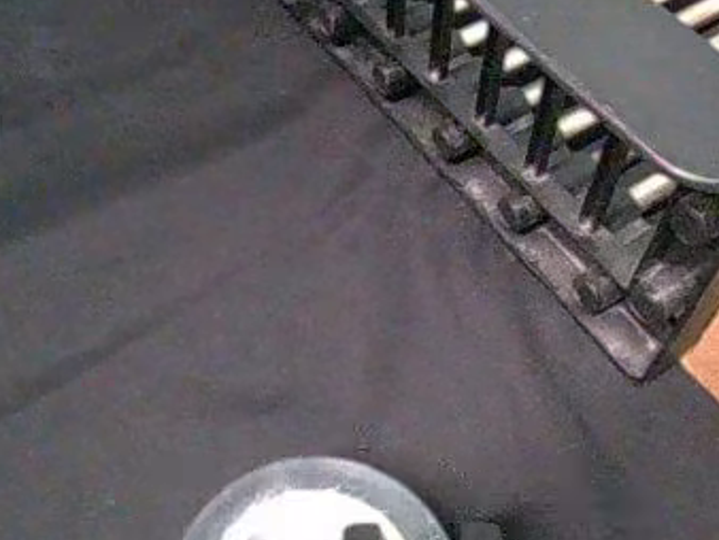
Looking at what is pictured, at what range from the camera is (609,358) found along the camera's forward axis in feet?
0.712

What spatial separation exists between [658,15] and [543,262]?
3.23 inches

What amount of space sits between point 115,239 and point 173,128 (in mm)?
45

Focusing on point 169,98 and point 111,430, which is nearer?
point 111,430

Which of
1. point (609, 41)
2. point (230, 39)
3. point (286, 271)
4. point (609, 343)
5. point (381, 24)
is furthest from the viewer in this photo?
point (230, 39)

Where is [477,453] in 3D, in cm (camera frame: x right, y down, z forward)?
(2.9, 4.5, 20.4)

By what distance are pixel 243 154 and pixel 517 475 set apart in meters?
0.130

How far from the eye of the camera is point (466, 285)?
0.763 ft

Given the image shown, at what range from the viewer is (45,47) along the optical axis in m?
0.295

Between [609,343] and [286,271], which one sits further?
[286,271]

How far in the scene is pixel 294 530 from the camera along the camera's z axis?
18.7 cm

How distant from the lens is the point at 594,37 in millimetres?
161

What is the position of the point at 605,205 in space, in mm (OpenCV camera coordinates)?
(61, -16, 206)

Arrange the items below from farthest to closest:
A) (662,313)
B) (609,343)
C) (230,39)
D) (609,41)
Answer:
1. (230,39)
2. (609,343)
3. (662,313)
4. (609,41)

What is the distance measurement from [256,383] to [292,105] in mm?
101

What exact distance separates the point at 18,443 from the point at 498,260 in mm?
136

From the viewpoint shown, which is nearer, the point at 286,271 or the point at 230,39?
the point at 286,271

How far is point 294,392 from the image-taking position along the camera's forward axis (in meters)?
0.215

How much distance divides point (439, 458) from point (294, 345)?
0.161 feet

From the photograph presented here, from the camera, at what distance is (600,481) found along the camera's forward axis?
0.652ft

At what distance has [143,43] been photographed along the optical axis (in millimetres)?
295

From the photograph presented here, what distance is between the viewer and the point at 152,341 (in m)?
0.226

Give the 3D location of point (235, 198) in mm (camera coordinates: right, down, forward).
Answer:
(-37, -21, 253)
